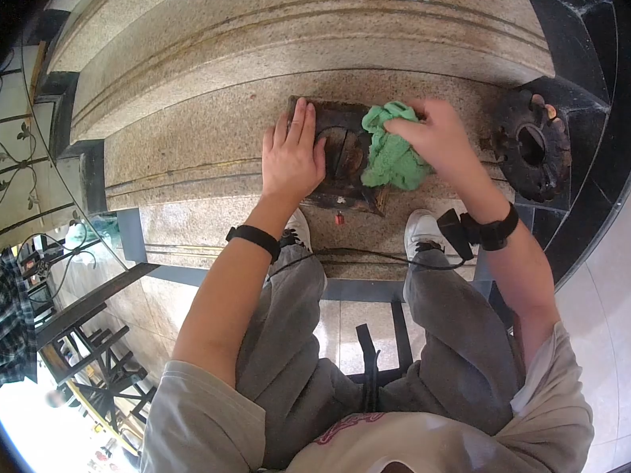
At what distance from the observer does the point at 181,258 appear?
0.814m

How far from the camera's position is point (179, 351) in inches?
8.16

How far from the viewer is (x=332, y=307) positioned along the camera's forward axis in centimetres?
96.2

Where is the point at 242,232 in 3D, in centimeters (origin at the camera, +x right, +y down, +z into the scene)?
(-10.1, -0.6, 33.0)

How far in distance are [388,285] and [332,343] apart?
37.3 cm

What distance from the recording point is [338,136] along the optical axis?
1.294 ft

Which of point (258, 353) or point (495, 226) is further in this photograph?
point (258, 353)

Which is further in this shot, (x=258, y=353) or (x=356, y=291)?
(x=356, y=291)

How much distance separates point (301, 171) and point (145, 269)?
0.987 metres

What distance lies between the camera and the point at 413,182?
0.304m

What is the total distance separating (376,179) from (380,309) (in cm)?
72.9

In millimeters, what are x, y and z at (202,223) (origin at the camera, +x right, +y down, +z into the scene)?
(-378, -46, 757)

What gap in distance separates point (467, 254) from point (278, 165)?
29.6cm

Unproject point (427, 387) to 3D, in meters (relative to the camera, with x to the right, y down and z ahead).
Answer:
(0.135, 0.185, 0.236)

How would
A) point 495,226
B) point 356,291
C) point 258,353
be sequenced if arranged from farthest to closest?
point 356,291 > point 258,353 > point 495,226

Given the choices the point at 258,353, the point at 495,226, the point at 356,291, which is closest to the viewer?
the point at 495,226

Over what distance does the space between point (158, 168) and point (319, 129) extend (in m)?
0.466

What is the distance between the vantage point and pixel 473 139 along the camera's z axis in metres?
0.394

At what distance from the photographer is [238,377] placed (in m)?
0.220

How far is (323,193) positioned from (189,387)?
0.345m

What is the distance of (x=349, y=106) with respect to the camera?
14.52 inches

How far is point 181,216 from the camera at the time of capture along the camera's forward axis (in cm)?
77.0
